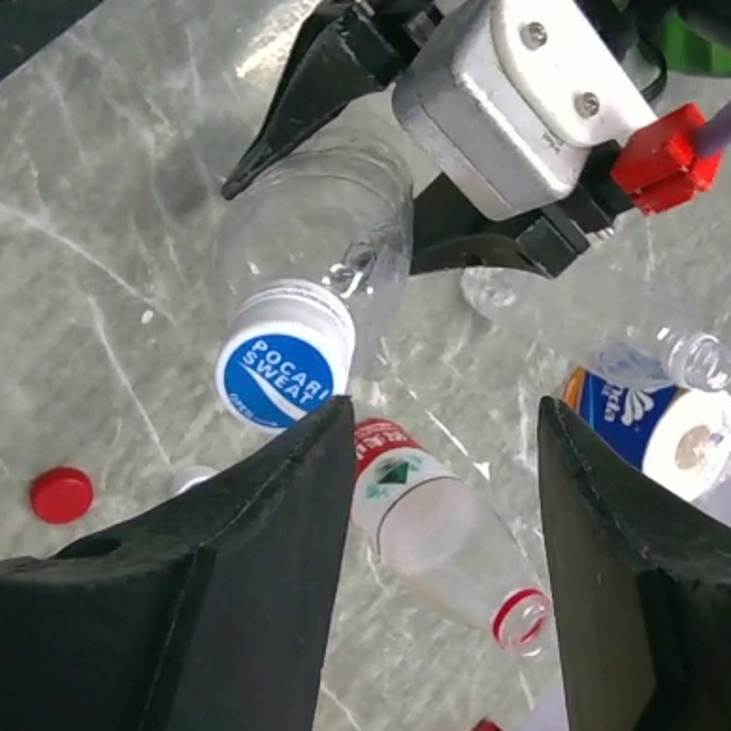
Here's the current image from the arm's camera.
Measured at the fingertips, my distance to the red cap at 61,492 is 358 mm.
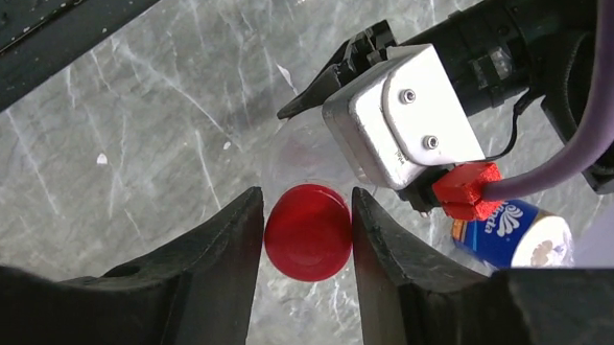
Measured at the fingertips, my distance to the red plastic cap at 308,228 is 12 mm.
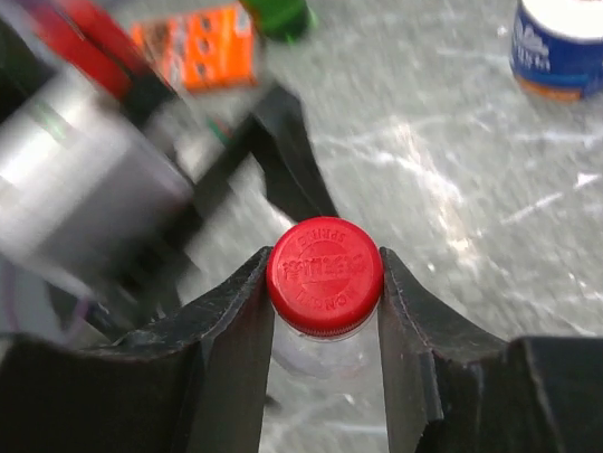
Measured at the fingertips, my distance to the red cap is 28 mm.
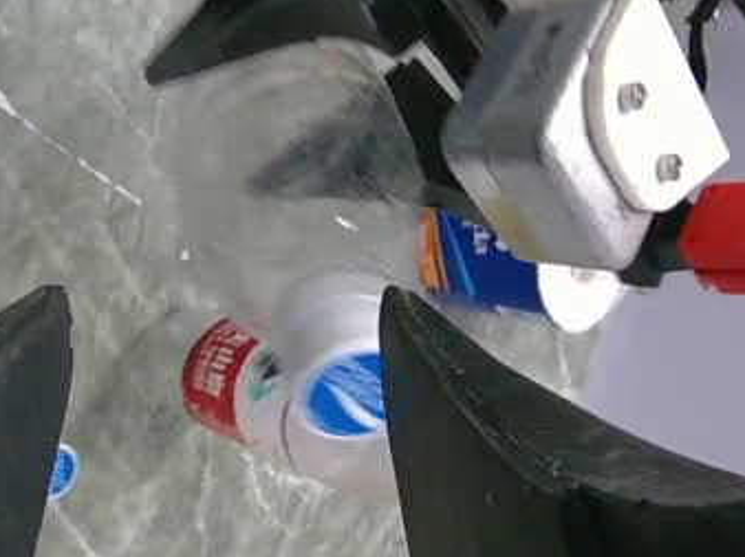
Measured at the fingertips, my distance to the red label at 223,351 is 287 mm.
